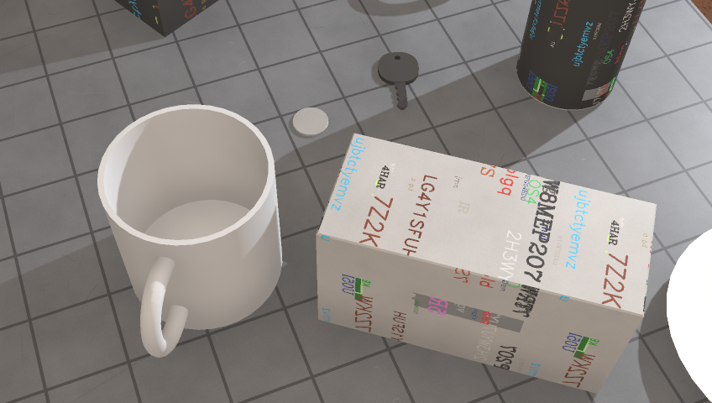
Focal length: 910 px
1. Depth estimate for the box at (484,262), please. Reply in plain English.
In camera coordinates, the box at (484,262) has a depth of 16.8 inches.
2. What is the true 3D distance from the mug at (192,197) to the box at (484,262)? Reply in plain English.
The 3D distance between the mug at (192,197) and the box at (484,262) comes to 7.8 inches.
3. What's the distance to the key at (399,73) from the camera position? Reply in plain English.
Relative to the camera, the key at (399,73) sits at a depth of 24.0 inches.
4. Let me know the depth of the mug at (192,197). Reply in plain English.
From the lens, the mug at (192,197) is about 21.4 inches away.
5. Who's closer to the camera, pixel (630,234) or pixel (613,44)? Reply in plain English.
Between pixel (630,234) and pixel (613,44), the one more in the foreground is pixel (630,234).
